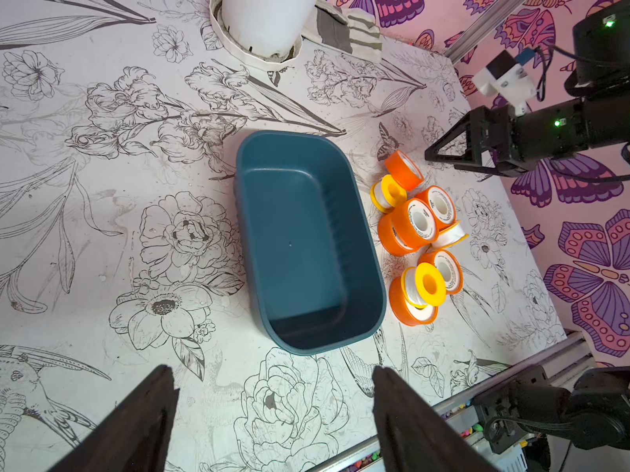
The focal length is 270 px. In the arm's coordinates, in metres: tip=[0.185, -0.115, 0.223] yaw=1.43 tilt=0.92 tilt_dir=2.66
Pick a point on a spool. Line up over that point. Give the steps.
Spool: pixel (405, 172)
Where the gripper would land: (195, 356)
Offset right in the picture ≈ 0.306 m
Offset up in the picture ≈ 0.258 m
Picture right, in the arm's axes = (cos(yaw), sin(yaw)) = (cos(1.43), sin(1.43)) = (0.140, 0.990)
Picture up, in the arm's axes = (-sin(yaw), cos(yaw)) = (-0.990, 0.140)
Move = offset right × picture right + offset up × picture up = 0.306 × (0.140, 0.990) + 0.258 × (-0.990, 0.140) = (-0.213, 0.339) m
Goal = tip + move = (0.185, -0.115) + (-0.213, 0.339) = (-0.028, 0.224) m
Length of the move = √((-0.213)² + 0.339²) = 0.400 m
Lined up before the move (within 0.02 m)? 0.400 ≥ 0.02, so no
